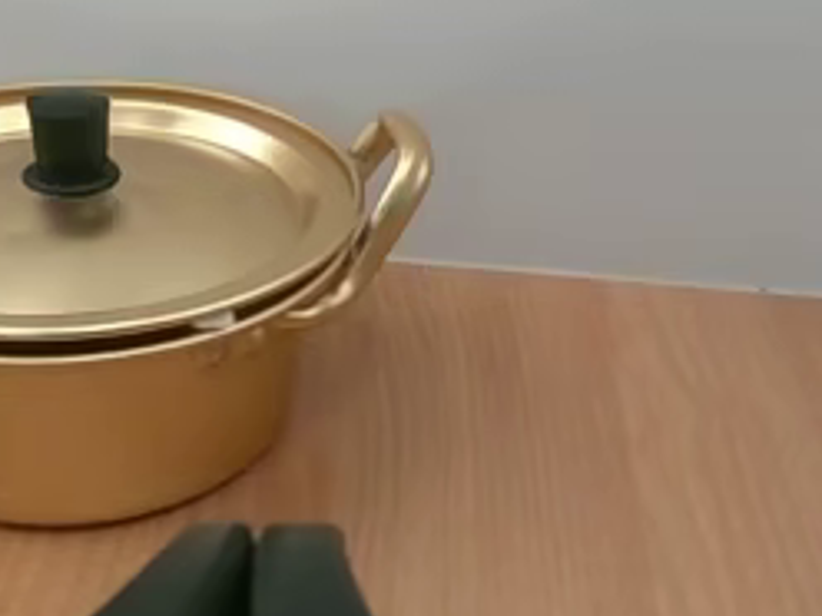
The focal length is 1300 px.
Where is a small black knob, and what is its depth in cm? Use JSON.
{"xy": [67, 140], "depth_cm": 35.2}
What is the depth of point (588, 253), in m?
0.500
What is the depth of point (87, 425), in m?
0.322
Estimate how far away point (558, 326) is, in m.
0.471
